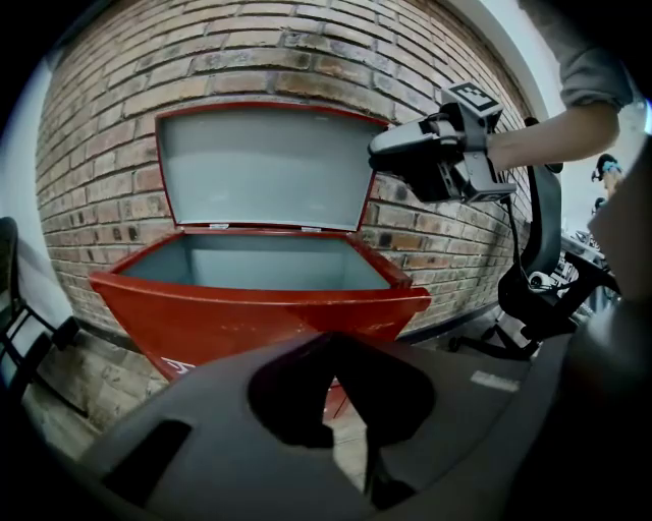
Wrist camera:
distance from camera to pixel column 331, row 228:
12 inches.
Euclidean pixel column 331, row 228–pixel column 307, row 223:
2 inches.
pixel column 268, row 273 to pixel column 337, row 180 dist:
9 inches.
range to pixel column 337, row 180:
11 inches.
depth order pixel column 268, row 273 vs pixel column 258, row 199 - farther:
Pixel column 268, row 273.
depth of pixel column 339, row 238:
12 inches.
